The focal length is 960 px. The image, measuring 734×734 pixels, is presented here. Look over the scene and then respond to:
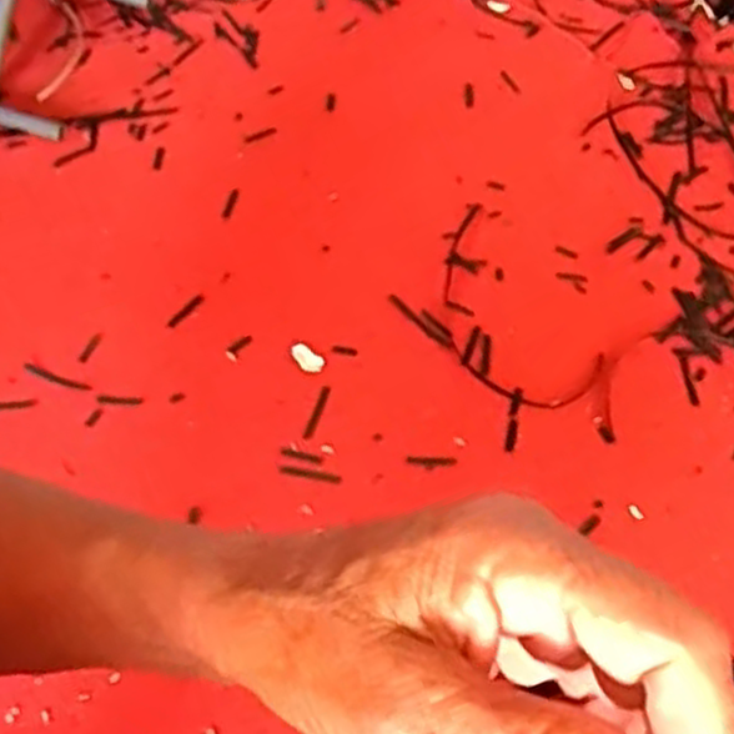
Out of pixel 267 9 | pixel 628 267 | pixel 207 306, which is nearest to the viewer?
pixel 207 306

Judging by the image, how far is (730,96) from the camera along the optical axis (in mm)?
1451

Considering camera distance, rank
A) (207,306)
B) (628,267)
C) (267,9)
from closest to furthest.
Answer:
(207,306)
(628,267)
(267,9)

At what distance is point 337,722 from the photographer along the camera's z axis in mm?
196

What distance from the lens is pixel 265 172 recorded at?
1.242 metres

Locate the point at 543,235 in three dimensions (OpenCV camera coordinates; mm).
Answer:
(224, -169, 1243)

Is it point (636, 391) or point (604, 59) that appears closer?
point (636, 391)

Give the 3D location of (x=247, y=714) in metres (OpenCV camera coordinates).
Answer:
(-0.106, 0.305, 0.846)

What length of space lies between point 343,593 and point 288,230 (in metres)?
1.007

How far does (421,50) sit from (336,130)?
227mm

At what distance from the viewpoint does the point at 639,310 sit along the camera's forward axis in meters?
1.190

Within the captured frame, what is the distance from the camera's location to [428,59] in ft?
4.625

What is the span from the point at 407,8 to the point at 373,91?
0.747ft

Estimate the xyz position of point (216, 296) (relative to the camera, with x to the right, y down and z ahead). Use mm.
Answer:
(-177, -83, 1109)

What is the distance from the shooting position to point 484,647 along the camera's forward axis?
0.198 meters

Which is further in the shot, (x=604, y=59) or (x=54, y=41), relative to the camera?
(x=604, y=59)

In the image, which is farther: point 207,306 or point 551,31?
point 551,31

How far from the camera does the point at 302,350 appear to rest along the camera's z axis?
3.552ft

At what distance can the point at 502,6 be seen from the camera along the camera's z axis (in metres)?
1.513

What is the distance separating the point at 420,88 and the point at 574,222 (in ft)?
1.003

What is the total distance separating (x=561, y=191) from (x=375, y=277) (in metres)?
0.306

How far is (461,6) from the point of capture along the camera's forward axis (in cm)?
150.7

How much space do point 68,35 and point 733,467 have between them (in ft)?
3.430
